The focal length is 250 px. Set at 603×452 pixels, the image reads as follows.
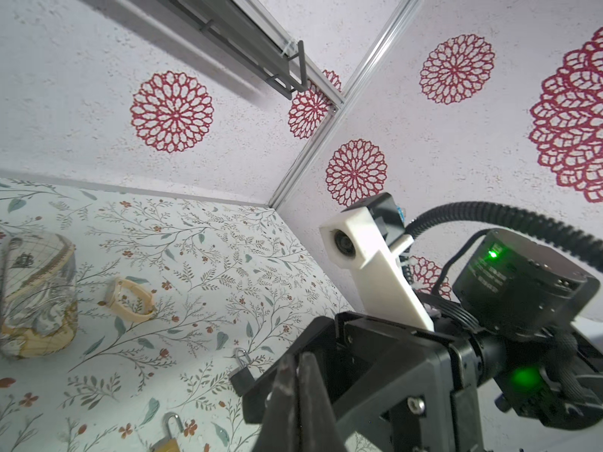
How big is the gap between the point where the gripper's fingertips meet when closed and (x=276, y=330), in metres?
0.439

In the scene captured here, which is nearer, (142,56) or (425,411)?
(425,411)

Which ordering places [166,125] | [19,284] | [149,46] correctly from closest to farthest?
[19,284] < [149,46] < [166,125]

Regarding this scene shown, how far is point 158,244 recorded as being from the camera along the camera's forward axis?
0.479 metres

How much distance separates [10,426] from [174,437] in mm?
145

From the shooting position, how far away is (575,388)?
0.183 m

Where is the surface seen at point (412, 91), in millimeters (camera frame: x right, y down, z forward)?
(316, -360, 720)

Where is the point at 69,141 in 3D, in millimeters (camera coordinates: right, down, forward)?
(-419, -144, 454)

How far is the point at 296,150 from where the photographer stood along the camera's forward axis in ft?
2.862

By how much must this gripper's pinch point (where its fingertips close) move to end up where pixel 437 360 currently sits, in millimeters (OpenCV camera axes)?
(69, 13, 32)

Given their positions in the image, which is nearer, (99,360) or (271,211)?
(99,360)

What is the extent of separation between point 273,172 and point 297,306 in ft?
1.494

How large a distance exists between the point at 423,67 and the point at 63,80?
80.4 centimetres

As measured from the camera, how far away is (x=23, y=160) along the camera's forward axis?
0.426m

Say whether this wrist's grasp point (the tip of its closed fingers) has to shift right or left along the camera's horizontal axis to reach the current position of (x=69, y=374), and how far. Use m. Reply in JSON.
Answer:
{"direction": "left", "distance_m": 0.251}

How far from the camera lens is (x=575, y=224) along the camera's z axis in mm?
544

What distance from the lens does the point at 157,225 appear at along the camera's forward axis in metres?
0.514

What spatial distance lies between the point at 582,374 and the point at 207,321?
44.0 centimetres

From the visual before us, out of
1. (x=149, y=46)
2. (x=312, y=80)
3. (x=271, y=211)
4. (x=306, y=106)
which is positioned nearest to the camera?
(x=149, y=46)

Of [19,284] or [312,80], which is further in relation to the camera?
[312,80]

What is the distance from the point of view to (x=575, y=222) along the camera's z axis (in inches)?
21.41

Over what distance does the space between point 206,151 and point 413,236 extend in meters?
0.606

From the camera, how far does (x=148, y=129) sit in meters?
0.527

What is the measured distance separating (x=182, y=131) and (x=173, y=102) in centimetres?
6.6

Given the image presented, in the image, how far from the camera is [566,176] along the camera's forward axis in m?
0.550

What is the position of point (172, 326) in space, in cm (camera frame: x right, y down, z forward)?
(-19.5, 14.2, 38.3)

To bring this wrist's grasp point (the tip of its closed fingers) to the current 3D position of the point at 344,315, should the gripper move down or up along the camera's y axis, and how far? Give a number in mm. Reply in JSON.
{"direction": "down", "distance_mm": 20}
